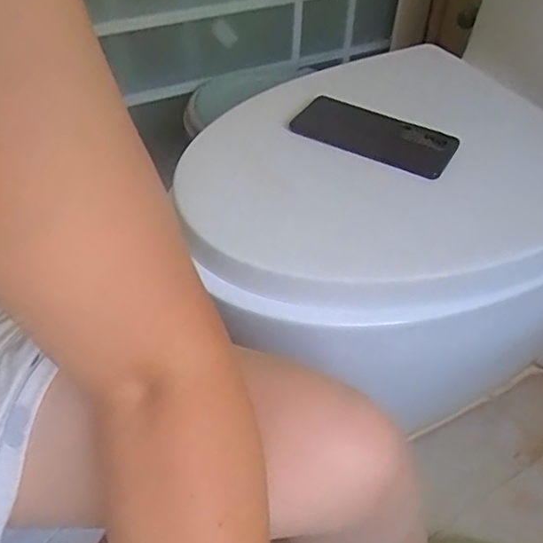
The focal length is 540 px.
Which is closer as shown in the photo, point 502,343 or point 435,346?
point 435,346

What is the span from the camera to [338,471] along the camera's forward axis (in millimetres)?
292

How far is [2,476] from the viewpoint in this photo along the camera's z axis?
345 mm

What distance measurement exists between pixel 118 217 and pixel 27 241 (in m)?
0.035

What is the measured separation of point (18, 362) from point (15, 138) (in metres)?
0.207

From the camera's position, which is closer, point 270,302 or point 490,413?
point 270,302

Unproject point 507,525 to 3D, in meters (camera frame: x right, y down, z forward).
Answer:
(0.316, 0.340, 0.710)

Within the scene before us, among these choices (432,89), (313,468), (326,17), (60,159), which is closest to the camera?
(60,159)

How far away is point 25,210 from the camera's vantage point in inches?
7.90

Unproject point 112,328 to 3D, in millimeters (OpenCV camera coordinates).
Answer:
(-69, 25, 239)

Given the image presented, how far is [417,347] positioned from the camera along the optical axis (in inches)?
19.49

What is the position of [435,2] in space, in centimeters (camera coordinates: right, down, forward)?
(37.6, -61.7, 123.7)

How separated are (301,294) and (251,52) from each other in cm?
63.7

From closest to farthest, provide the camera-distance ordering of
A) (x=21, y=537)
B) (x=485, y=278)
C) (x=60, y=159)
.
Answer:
(x=60, y=159) → (x=485, y=278) → (x=21, y=537)

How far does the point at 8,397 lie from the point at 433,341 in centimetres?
34.7

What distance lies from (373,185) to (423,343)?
0.193 meters

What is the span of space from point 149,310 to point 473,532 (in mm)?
653

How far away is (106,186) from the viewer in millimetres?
215

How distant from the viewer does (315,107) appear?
23.12 inches

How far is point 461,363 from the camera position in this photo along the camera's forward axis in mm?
568

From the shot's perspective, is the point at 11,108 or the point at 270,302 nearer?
the point at 11,108

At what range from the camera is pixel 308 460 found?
28.7 centimetres

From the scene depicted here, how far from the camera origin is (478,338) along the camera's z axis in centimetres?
53.0
